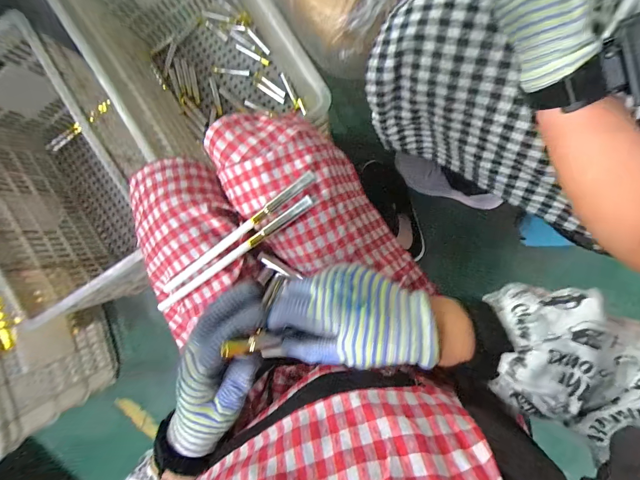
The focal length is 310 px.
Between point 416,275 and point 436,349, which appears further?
point 416,275

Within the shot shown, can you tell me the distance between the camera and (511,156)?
14.44 inches

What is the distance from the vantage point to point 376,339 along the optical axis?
0.232m

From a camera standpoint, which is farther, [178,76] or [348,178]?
[178,76]

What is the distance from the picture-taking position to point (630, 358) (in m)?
0.218

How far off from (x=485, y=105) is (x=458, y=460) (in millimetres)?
335

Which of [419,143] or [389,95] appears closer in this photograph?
[389,95]

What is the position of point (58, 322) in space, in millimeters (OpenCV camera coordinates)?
(-587, 186, 685)

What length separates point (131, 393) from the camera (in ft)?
2.640

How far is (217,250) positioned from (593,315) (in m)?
0.353

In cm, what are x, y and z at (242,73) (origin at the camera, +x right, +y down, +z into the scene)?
(-18.5, -39.8, 72.8)

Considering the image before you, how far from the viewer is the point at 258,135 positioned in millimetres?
364

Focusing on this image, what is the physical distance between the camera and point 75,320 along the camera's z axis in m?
0.729

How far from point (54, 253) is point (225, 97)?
1.681 ft

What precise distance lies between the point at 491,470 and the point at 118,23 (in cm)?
91.2

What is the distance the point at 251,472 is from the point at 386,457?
0.099 meters

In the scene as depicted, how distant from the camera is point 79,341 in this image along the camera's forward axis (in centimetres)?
74.1

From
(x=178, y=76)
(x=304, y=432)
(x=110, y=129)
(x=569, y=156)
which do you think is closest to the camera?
(x=304, y=432)

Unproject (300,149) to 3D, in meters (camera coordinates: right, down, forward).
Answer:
(-0.024, -0.107, 0.363)

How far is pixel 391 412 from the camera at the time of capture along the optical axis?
0.218m

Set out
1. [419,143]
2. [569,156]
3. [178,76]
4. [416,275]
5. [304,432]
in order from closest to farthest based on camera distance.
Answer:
[304,432] → [569,156] → [416,275] → [419,143] → [178,76]

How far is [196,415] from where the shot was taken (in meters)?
0.252

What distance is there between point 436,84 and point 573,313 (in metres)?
0.264
